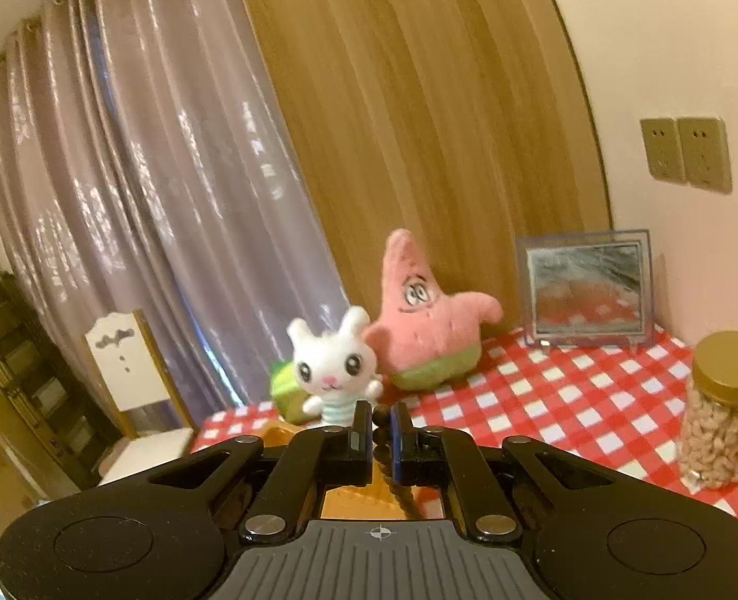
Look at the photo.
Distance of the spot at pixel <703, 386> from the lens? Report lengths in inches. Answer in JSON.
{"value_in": 10.0}
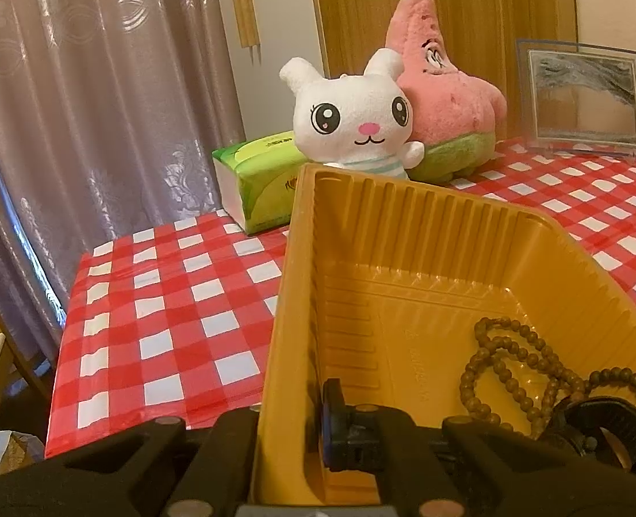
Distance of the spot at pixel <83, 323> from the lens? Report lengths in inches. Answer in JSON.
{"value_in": 14.3}
